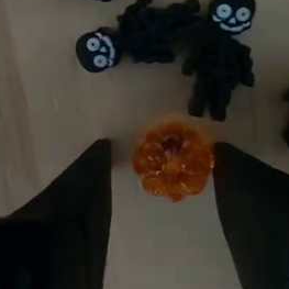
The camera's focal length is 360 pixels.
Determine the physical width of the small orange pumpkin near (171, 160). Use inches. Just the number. 0.9
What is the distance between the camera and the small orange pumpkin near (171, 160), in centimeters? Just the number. 9.9
